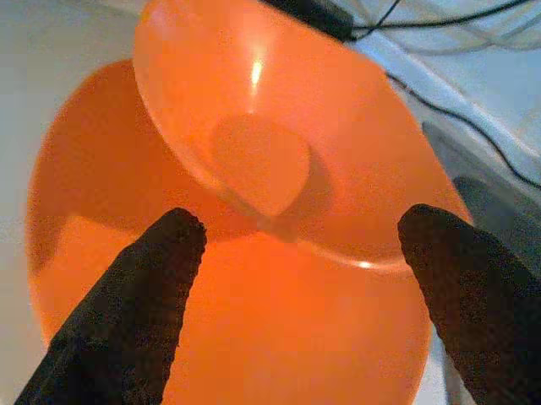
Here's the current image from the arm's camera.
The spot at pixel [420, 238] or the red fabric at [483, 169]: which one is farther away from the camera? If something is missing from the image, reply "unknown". unknown
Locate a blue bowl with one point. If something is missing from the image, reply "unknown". unknown
